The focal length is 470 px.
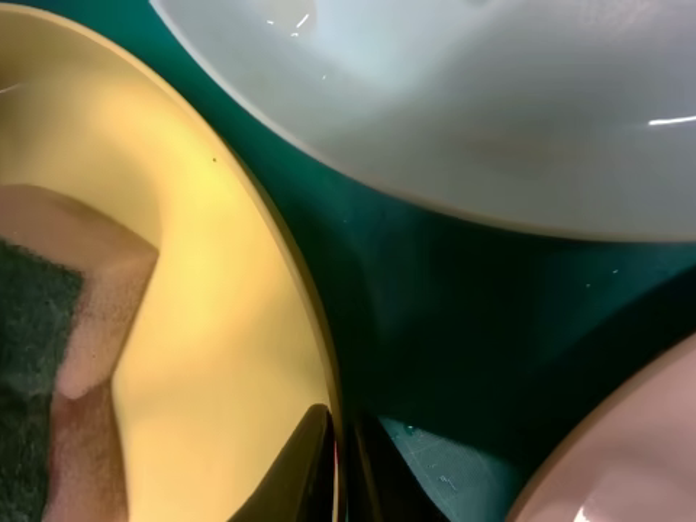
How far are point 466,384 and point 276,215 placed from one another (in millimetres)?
56

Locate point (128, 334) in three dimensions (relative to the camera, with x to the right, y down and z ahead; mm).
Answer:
(-58, 19, 122)

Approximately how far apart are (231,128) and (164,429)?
80 millimetres

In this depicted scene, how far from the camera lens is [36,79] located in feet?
0.400

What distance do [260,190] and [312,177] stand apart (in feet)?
0.040

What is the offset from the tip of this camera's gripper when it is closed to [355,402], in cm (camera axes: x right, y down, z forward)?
(0.4, -0.2, 1.3)

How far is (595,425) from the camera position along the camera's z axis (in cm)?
8.4

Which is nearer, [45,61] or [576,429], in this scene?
[576,429]

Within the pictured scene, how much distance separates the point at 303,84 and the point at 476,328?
2.44 inches

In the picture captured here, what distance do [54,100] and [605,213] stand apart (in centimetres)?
13.3

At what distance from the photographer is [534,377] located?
0.096 metres

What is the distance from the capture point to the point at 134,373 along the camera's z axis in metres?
0.125

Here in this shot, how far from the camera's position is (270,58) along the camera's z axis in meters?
0.098

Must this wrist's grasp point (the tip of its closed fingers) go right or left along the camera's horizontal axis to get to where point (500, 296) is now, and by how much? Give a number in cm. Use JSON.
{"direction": "right", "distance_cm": 3.3}

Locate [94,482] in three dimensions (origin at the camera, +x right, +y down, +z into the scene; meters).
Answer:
(-0.066, 0.058, 0.121)

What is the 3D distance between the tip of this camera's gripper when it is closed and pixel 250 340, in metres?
0.032

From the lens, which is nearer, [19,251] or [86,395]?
[19,251]

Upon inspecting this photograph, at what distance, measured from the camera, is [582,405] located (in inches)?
3.69

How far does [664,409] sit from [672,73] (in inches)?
2.26

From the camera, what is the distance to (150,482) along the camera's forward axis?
127mm

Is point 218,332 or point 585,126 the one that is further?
point 218,332

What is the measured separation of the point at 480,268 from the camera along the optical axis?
0.317 feet

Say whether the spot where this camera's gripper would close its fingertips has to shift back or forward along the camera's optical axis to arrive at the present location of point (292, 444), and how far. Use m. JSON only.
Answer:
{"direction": "back", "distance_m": 0.020}

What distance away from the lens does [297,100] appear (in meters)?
0.097

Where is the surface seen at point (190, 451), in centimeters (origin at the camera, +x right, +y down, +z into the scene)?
(-4.1, 5.0, 12.2)
